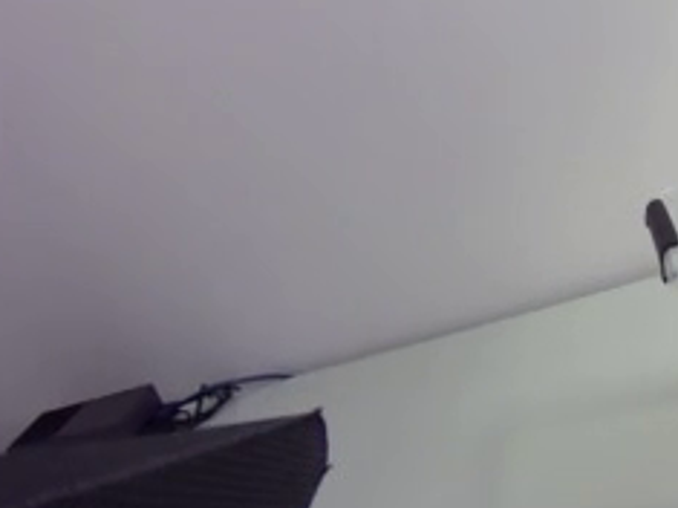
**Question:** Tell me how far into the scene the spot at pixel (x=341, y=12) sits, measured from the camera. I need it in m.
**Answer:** Approximately 0.728 m.

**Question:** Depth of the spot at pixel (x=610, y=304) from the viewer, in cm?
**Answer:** Approximately 71.0 cm.

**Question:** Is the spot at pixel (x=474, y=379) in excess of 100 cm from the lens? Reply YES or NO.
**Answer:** NO.

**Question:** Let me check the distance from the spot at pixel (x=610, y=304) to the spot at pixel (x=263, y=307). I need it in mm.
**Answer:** Approximately 440 mm.

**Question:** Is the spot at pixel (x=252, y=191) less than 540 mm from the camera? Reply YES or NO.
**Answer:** NO.

